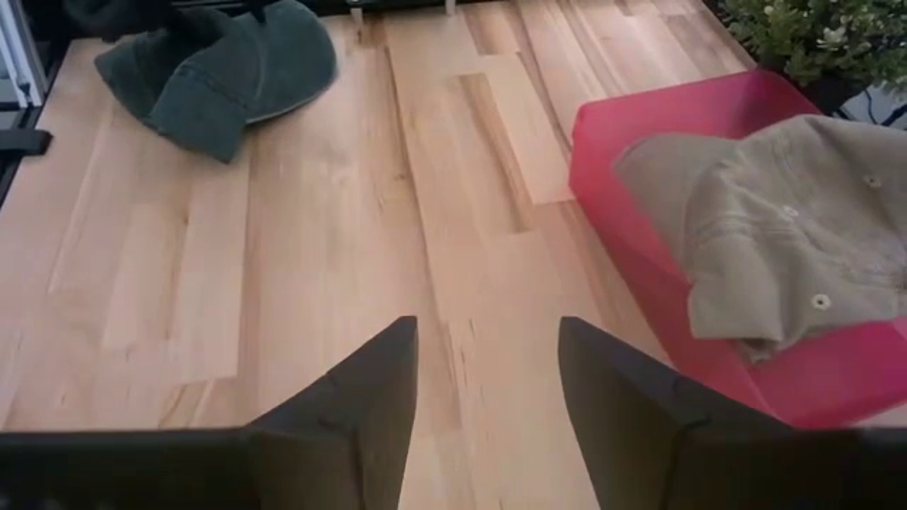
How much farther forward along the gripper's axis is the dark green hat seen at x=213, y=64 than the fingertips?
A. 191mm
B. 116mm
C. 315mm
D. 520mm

C. 315mm

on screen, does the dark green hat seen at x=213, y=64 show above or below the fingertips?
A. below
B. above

B. above

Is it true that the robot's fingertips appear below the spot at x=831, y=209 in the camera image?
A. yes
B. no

A. yes

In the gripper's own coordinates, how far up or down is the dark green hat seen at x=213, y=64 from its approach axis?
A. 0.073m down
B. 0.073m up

B. 0.073m up

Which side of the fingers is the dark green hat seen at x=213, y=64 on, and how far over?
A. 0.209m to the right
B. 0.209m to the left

B. 0.209m to the left

